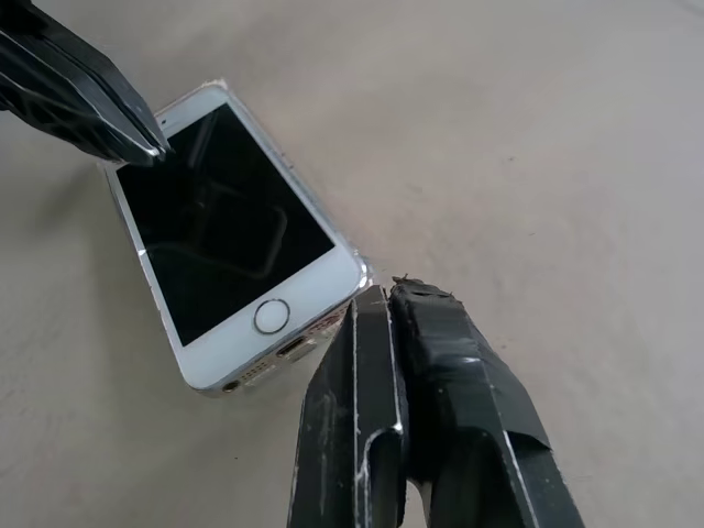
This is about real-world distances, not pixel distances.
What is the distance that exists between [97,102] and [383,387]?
0.134 meters

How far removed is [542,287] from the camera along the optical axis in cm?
12.5

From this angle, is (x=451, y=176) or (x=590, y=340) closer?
(x=590, y=340)

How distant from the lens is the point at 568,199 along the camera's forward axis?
0.135 meters

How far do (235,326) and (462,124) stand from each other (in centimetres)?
10.5

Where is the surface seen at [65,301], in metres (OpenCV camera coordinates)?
(-0.104, 0.014, 0.158)

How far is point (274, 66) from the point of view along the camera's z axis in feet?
0.630

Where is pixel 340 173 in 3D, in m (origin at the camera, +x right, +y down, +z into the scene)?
(-0.002, -0.033, 0.158)

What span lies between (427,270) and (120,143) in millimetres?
109

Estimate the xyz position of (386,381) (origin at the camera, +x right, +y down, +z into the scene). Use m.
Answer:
(0.006, 0.017, 0.063)

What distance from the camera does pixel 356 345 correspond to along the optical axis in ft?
0.227

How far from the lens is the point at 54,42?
13.9 centimetres

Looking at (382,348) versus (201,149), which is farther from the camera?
(201,149)

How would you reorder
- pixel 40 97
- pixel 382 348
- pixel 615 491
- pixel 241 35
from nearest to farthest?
pixel 382 348 < pixel 615 491 < pixel 40 97 < pixel 241 35

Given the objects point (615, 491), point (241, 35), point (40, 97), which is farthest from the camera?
point (241, 35)

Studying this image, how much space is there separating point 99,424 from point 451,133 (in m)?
0.152

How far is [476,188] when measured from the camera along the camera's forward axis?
144 mm

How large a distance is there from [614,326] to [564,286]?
1.6cm

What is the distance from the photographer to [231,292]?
127 millimetres

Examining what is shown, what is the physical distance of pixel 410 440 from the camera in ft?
0.208

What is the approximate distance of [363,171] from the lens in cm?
15.6

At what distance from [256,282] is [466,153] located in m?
0.084

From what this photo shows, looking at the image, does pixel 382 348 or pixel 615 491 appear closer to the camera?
pixel 382 348
